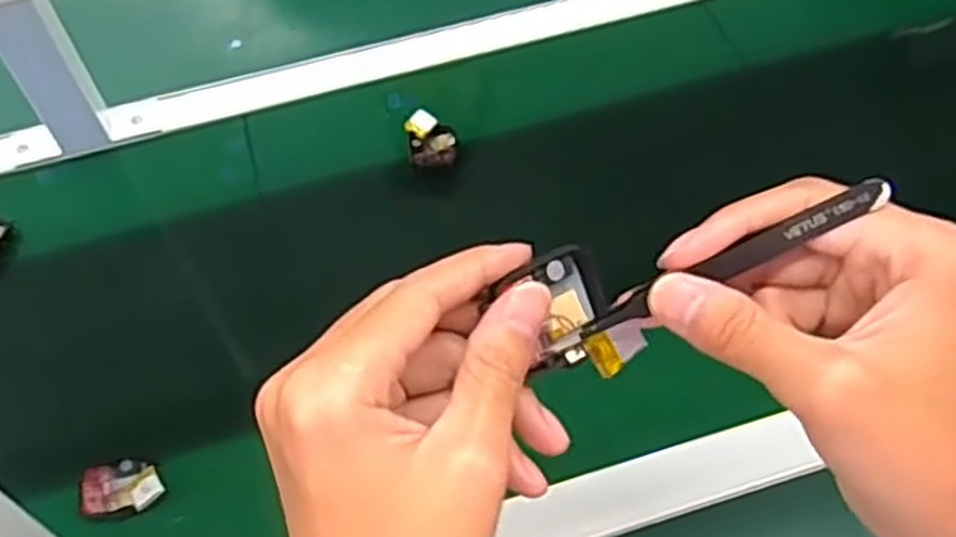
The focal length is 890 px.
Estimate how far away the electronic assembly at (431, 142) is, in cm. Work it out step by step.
Edge pixels: (422, 108), (422, 168)
True size across the view: about 4.7 cm
Apparent size = 168 - 108 = 60 px
Depth = focal length * true size / apparent size = 890 * 4.7 / 60 = 69.7 cm
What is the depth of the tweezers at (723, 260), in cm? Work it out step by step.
Edge pixels: (581, 333), (890, 187)
True size across the view: about 11.1 cm
Apparent size = sqrt((890 - 581)^2 + (333 - 187)^2) = 342 px
Depth = focal length * true size / apparent size = 890 * 11.1 / 342 = 28.9 cm
